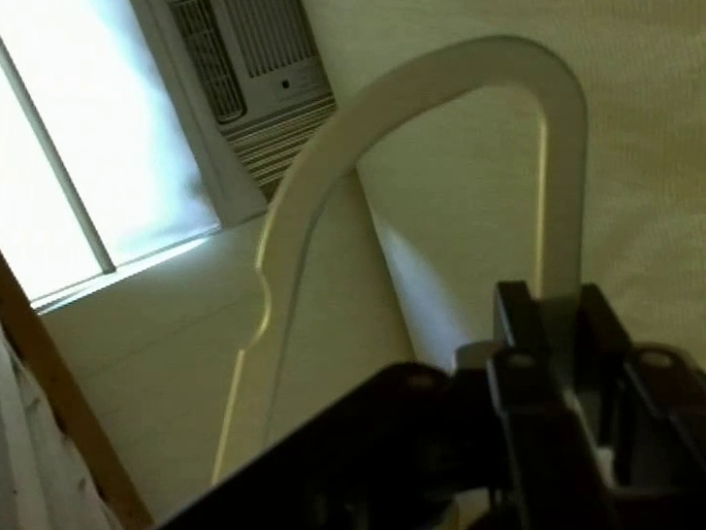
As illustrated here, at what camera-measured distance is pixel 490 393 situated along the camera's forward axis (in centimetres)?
12.4

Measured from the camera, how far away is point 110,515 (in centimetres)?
126.6

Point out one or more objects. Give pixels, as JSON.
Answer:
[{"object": "window air conditioner", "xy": [237, 5]}, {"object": "hanger", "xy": [562, 181]}]

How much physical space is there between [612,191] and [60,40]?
896mm

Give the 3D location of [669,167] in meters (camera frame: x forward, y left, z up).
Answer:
(0.696, -0.323, 0.100)

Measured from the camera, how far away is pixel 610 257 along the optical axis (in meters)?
0.847

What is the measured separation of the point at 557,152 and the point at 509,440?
0.071 m

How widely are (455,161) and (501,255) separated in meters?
0.161

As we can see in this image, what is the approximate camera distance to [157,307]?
1.322 meters

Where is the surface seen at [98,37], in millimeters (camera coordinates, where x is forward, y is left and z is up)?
(1198, 411, 372)

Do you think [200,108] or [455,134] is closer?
[455,134]

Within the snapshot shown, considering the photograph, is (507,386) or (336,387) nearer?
(507,386)

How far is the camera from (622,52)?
680 millimetres

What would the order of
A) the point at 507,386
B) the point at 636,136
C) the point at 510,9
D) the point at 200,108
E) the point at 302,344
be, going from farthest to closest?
the point at 302,344
the point at 200,108
the point at 510,9
the point at 636,136
the point at 507,386

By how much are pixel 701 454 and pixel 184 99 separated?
1259 mm

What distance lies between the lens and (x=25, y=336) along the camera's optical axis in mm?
1169

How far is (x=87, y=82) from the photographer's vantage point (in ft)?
3.967

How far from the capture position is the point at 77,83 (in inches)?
47.34
